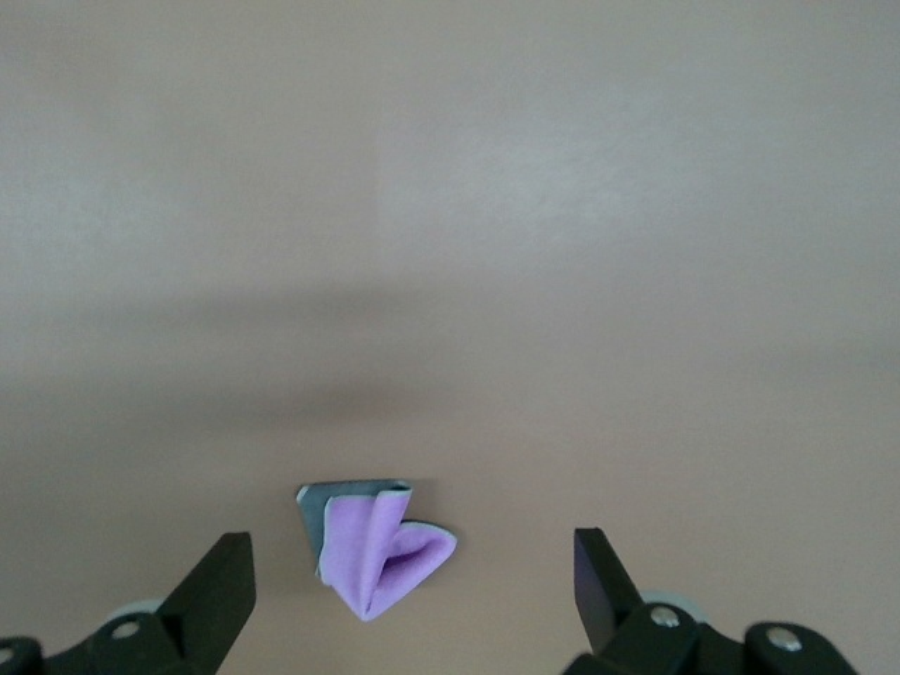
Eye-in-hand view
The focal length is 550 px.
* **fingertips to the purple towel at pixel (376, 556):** 400mm
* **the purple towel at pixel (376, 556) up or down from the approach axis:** down
